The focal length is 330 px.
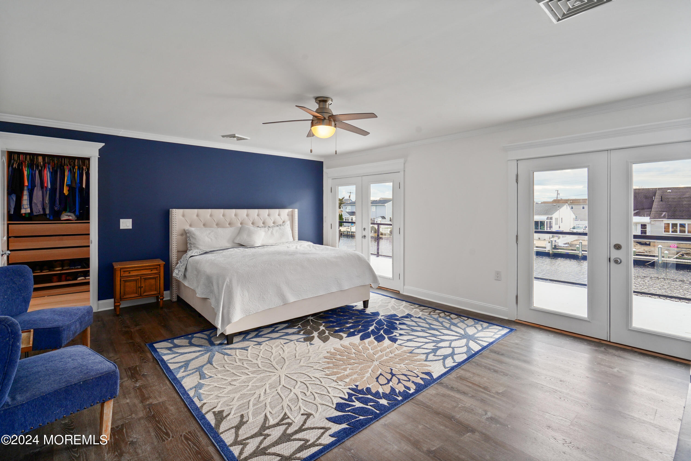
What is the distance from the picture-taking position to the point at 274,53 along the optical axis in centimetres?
230

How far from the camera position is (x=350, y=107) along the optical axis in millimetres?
3480

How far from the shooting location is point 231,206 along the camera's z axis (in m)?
5.66

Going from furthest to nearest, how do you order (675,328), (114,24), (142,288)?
1. (142,288)
2. (675,328)
3. (114,24)

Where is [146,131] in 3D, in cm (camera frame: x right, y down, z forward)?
(-277, -137, 462)

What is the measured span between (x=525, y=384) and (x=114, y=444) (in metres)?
2.83

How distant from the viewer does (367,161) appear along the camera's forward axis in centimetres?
595

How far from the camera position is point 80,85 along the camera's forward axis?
2.89 metres

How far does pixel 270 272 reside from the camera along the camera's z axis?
11.8 feet

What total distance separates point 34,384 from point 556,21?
11.2 feet

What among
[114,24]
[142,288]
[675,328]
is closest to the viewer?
[114,24]

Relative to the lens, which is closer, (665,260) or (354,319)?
(665,260)

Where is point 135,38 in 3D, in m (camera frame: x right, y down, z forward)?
(-1.35, -1.23, 2.12)

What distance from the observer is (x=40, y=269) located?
4414mm

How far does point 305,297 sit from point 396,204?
7.85ft

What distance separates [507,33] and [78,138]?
4.95 metres

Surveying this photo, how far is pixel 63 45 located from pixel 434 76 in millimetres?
2649

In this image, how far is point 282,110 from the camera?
3564mm

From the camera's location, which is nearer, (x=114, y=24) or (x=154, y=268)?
(x=114, y=24)

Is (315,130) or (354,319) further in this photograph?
(354,319)

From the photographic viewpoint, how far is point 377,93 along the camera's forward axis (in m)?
3.07

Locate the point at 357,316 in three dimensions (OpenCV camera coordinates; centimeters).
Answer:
(15, 110, 428)

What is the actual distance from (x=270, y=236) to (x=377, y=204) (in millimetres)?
1911
